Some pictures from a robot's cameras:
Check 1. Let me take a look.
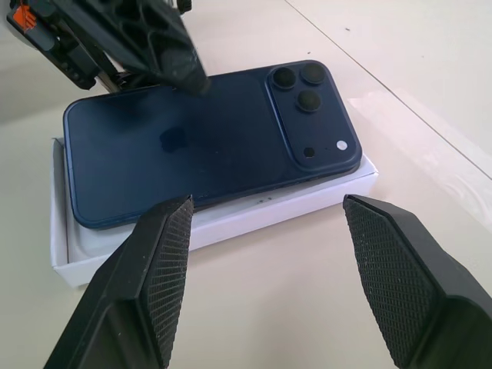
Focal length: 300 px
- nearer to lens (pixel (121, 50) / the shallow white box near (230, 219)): pixel (121, 50)
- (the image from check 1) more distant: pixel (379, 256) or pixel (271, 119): pixel (271, 119)
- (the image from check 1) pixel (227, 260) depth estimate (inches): 6
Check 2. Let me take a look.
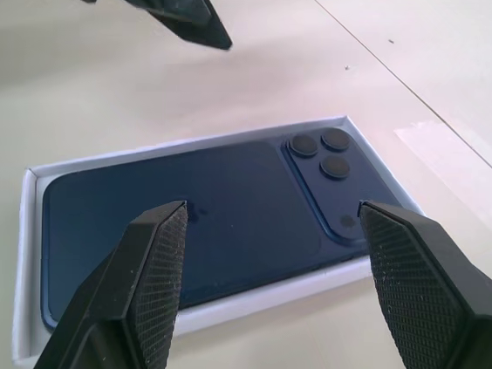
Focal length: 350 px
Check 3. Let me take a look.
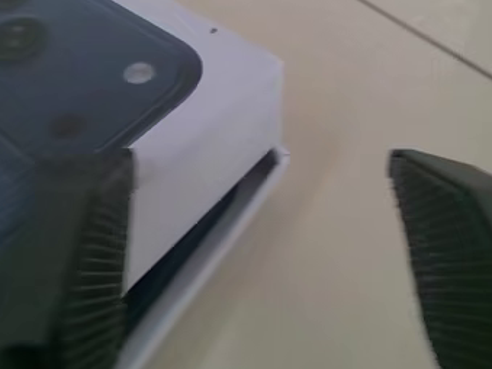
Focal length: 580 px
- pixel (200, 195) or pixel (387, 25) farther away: pixel (387, 25)
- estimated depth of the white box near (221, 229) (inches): 6
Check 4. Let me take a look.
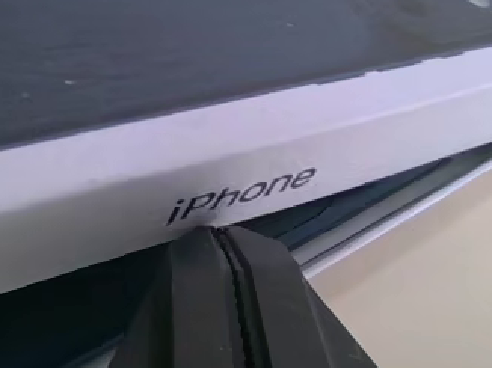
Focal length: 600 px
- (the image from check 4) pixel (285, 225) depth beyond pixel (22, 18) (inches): 2
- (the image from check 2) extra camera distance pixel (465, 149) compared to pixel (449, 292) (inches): 7
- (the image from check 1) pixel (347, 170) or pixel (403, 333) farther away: pixel (347, 170)
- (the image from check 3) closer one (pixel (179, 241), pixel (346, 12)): pixel (179, 241)
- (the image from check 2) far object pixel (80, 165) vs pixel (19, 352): pixel (80, 165)
